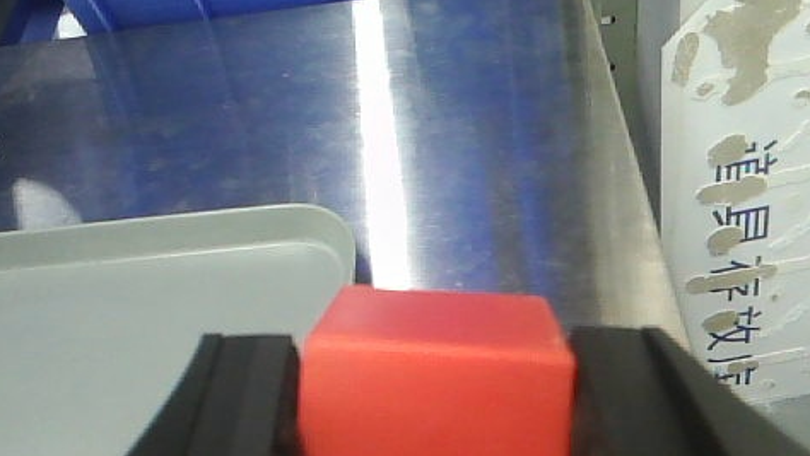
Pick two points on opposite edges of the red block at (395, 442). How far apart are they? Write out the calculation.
Physical size ≈ 3.2 cm
Opposite edges: (300, 440), (568, 448)
Size in the image = √((568 − 300)² + (448 − 440)²) = 268 px
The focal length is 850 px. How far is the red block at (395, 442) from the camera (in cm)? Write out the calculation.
Depth = focal length × physical size / size in the image = 850 × 3.2 / 268 = 10.1 cm
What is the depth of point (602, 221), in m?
0.373
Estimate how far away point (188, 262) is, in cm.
38.6
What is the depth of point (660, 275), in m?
0.347
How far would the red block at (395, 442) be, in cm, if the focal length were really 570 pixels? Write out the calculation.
Depth = focal length × physical size / size in the image = 570 × 3.2 / 268 = 6.8 cm
